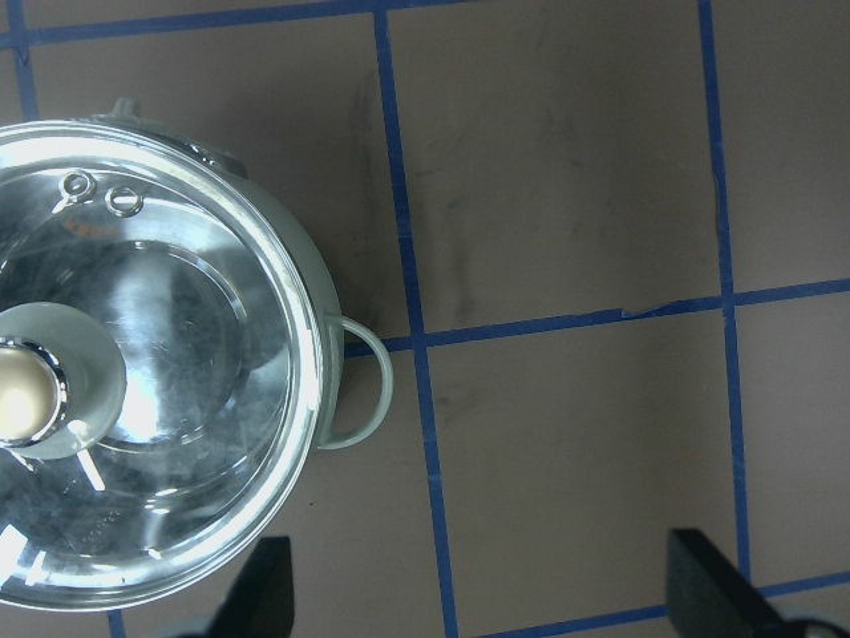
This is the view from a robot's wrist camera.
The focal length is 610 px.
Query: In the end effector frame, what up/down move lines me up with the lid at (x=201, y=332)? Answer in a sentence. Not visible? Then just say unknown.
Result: Move 0.033 metres up.
